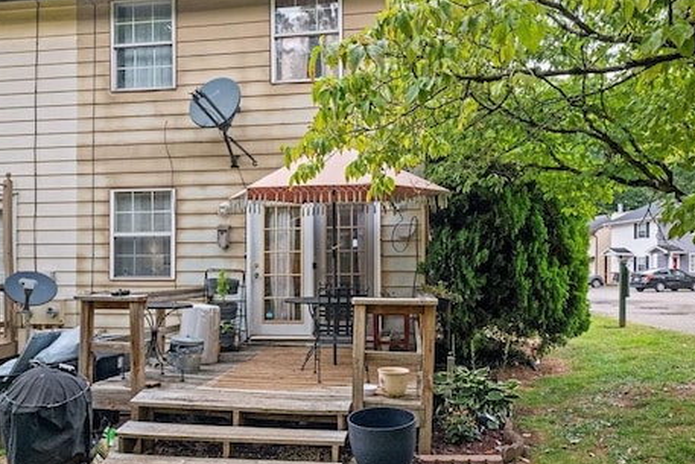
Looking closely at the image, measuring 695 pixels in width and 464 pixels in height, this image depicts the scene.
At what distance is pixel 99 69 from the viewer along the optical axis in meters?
7.97

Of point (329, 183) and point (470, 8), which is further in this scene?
point (329, 183)

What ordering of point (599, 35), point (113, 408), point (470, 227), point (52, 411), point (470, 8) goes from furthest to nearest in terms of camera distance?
point (470, 227) → point (113, 408) → point (52, 411) → point (599, 35) → point (470, 8)

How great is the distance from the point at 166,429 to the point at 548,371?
5.43 meters

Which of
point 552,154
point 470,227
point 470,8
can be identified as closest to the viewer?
point 470,8

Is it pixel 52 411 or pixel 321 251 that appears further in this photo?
pixel 321 251

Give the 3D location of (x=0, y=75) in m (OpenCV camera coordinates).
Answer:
(-4.84, -2.19, 8.07)

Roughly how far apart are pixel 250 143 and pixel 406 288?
8.91 ft

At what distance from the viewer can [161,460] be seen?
414 cm

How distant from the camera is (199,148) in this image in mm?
7727

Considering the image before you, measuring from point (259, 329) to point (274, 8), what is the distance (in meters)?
4.14

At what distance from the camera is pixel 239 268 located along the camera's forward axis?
7589 mm

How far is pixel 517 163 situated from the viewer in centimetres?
596

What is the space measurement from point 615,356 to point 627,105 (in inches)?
197

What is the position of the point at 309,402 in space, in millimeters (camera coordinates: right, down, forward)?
(-295, 1308, 4598)

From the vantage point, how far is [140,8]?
793 centimetres

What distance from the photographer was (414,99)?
2841 millimetres

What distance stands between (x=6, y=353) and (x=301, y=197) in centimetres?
476

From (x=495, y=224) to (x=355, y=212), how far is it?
5.42 feet

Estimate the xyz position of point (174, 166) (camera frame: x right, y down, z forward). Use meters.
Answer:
(-2.29, -0.86, 7.77)

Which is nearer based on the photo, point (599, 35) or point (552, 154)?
point (599, 35)

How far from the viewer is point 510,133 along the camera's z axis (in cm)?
529

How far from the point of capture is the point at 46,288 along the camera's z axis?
23.7ft
